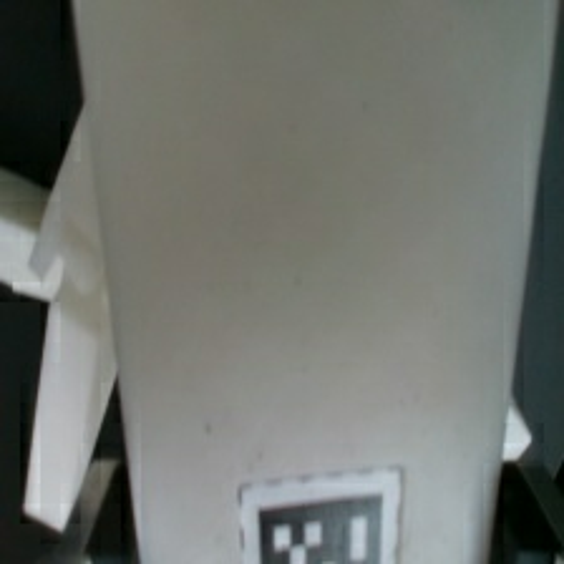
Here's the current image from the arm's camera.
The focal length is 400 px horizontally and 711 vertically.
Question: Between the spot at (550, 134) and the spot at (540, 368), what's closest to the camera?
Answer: spot at (550, 134)

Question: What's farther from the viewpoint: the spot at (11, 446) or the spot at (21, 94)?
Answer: spot at (11, 446)

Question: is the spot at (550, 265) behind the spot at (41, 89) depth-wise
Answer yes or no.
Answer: Yes

